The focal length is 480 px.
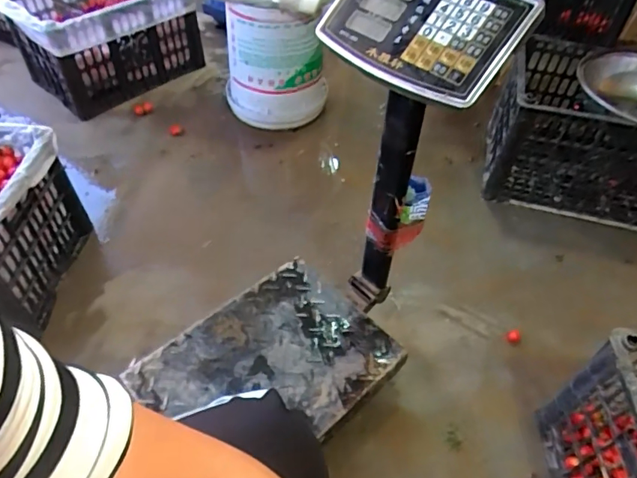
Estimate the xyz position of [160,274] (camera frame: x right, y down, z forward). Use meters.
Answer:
(-0.359, 0.080, 1.090)

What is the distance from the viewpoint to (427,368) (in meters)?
0.94

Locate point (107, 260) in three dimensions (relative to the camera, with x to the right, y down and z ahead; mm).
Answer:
(-491, 50, 1117)

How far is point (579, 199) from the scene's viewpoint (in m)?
1.21

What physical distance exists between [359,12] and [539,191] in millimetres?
828

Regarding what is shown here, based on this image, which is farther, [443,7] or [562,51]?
[562,51]

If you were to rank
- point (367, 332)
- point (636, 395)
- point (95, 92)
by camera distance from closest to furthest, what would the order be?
point (636, 395) < point (367, 332) < point (95, 92)

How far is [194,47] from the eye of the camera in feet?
5.00

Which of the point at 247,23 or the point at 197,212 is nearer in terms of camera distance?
the point at 247,23

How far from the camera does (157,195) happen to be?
1507 millimetres

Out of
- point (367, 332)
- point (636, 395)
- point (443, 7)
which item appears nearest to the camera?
point (443, 7)

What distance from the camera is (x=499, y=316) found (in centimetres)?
102.5

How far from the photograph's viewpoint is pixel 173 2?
135.8cm

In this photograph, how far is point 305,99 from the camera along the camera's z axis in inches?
54.28

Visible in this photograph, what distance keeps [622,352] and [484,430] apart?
31.6 centimetres

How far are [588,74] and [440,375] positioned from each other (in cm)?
84.0

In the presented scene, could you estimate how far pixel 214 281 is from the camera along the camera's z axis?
3.482 ft

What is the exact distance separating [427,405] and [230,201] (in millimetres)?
904

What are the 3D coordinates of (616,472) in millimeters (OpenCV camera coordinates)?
(434, 340, 710)

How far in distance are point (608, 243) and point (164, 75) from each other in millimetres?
1321

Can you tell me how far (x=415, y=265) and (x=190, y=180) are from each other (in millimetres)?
739

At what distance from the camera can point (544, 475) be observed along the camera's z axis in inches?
32.68

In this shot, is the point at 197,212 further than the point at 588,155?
Yes
